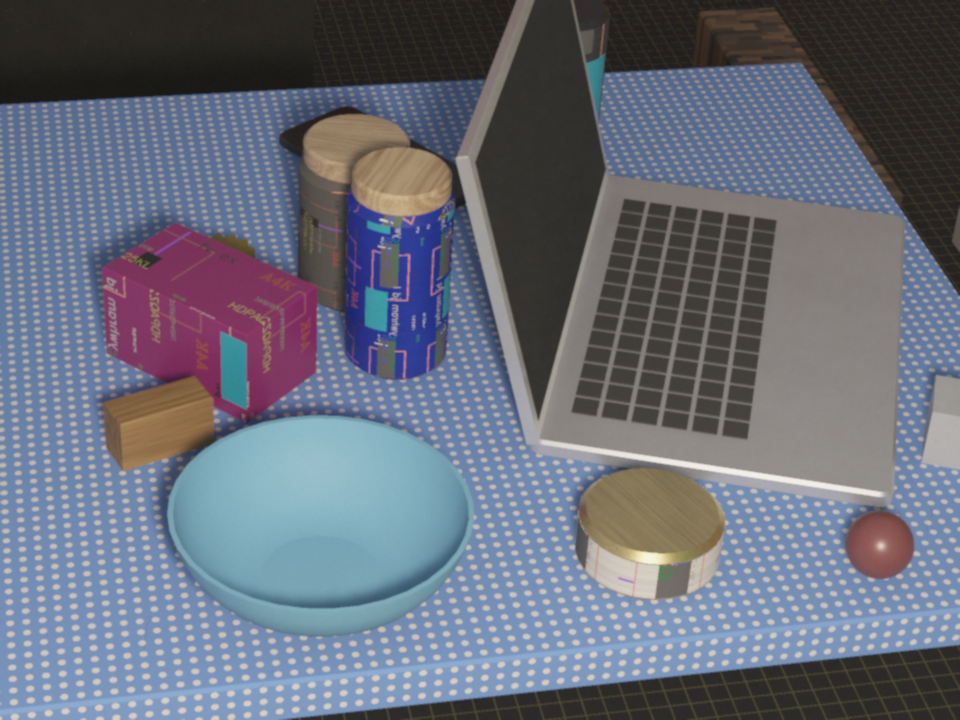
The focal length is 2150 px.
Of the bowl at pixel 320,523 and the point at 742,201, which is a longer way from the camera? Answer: Farther: the point at 742,201
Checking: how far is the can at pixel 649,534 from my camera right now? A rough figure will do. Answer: Depth: 1.2 meters.
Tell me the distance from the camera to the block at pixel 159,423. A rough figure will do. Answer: Its depth is about 1.3 meters.
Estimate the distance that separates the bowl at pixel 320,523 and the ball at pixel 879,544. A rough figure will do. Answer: approx 0.3 meters
